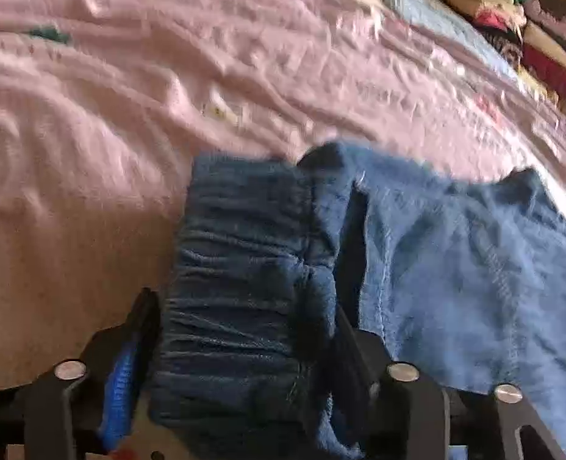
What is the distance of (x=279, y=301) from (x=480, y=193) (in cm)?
17.4

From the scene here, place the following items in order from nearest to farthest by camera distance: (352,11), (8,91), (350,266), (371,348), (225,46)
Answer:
(371,348), (350,266), (8,91), (225,46), (352,11)

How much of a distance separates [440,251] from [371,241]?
59 mm

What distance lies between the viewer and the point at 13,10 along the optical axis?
18.6 centimetres

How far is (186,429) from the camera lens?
8.9cm

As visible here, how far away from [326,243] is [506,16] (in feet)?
6.29

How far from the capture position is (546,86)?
1488 millimetres

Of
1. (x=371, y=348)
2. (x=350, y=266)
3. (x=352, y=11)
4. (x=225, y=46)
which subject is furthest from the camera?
(x=352, y=11)

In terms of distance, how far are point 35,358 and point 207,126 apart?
14.3 cm

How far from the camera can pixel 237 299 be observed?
3.88 inches

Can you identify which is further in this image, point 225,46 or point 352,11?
point 352,11

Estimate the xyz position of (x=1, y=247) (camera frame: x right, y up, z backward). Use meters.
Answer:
(-0.103, -0.008, -0.111)

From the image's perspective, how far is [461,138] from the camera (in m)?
0.32

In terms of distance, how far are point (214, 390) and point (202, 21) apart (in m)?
0.27

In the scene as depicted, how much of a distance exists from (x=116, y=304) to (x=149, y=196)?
1.89 inches

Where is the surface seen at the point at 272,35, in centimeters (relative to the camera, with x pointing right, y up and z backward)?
(-0.5, 16.8, -29.4)

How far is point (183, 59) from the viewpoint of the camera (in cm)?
22.5

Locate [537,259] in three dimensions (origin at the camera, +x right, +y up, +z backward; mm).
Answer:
(182, -24, -221)

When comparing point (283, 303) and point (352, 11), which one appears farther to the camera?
point (352, 11)

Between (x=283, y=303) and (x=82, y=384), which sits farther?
(x=283, y=303)

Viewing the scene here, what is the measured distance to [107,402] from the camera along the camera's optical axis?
6.5 cm

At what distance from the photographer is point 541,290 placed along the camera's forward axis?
0.20 metres

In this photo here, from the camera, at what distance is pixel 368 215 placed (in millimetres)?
127
